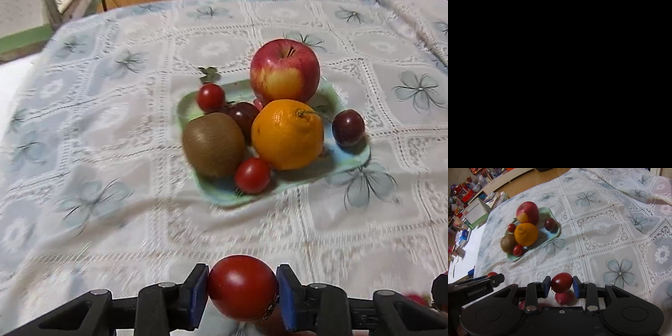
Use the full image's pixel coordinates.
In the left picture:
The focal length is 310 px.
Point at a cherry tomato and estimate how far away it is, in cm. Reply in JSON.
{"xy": [242, 288], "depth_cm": 13.1}
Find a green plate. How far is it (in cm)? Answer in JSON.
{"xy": [360, 155], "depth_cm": 31.8}
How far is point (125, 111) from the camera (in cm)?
33.5
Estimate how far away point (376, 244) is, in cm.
26.6
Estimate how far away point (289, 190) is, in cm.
28.8
